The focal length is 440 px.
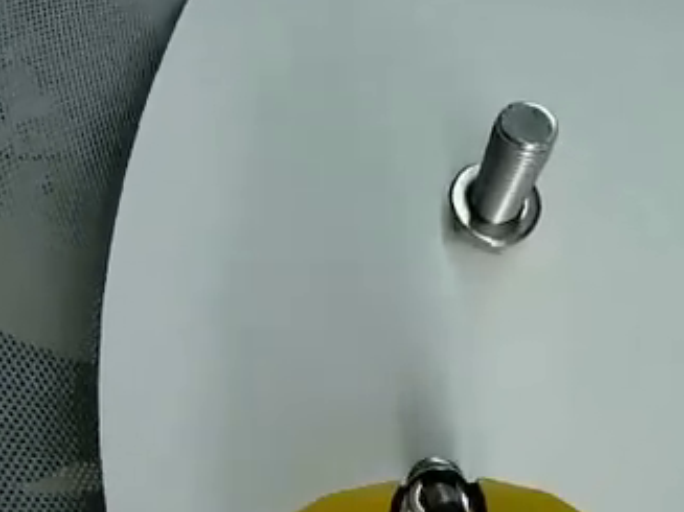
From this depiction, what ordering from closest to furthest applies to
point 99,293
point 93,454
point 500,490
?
point 500,490, point 93,454, point 99,293

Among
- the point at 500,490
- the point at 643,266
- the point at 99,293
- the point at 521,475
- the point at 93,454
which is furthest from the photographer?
the point at 99,293

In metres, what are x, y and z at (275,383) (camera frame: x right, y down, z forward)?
(-0.027, 0.049, 0.167)

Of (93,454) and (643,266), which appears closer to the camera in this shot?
(643,266)

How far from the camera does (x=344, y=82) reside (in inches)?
8.55

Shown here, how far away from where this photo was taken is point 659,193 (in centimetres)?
17.5

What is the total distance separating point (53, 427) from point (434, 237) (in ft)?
0.680

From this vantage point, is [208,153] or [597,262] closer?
[597,262]

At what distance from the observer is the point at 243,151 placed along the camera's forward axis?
0.683 feet

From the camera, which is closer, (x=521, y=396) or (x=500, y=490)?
(x=500, y=490)

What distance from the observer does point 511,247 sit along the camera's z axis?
174 millimetres

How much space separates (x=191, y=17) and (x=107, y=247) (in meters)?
0.161

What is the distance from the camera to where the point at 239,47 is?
239 mm

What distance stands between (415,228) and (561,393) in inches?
3.57

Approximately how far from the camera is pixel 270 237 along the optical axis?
189mm

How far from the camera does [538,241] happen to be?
0.174 m

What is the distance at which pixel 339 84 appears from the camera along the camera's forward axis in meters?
0.217

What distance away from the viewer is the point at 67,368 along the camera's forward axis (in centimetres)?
19.2

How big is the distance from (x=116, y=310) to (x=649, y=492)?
24.8 centimetres

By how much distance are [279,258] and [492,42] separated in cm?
16.7

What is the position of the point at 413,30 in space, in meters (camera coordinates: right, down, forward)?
(0.036, -0.131, 0.228)

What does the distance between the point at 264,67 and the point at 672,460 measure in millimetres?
280

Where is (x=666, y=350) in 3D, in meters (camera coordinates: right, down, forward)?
(0.138, 0.039, 0.149)
